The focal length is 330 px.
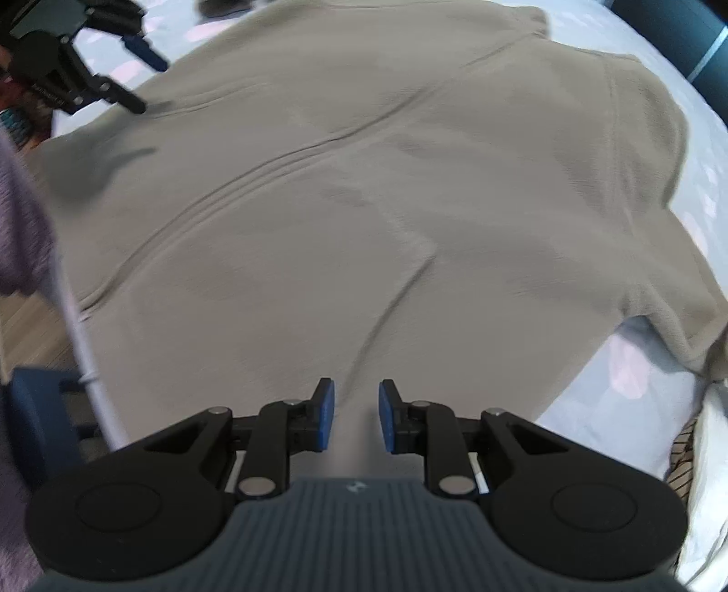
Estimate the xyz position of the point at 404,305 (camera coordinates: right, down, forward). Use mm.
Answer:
(27, 0, 216)

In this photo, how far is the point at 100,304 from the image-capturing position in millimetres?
211

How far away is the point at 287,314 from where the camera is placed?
0.217 m

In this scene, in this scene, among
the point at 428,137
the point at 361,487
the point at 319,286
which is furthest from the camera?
the point at 428,137

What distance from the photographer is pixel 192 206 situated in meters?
0.235

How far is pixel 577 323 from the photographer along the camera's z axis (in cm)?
22.0

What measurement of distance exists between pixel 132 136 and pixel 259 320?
246 millimetres

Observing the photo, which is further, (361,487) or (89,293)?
(89,293)

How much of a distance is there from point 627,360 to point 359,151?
1.006 feet

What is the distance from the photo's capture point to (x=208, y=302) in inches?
8.53

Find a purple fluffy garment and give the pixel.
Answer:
[18, 219]

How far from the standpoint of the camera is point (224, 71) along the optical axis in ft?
0.907

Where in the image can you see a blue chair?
(37, 410)

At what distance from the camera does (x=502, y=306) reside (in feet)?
0.716

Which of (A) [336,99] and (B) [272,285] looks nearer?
(B) [272,285]

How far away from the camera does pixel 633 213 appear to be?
0.745ft

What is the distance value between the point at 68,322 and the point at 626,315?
0.473 m

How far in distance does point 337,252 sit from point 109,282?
18.3 centimetres

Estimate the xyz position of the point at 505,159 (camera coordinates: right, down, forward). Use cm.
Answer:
(12.1, -12.3, 25.2)
